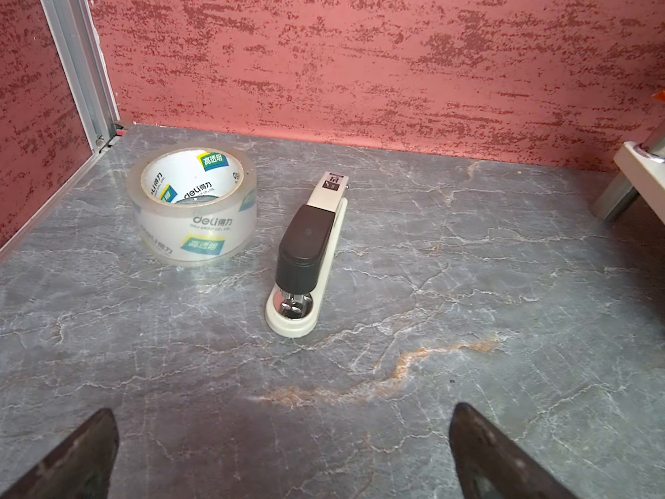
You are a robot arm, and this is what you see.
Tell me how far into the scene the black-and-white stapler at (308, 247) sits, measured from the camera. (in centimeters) 20.3cm
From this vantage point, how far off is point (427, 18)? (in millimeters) 361mm
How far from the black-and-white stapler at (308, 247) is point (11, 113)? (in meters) 0.336m
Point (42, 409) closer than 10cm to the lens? No
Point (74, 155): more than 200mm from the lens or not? Yes
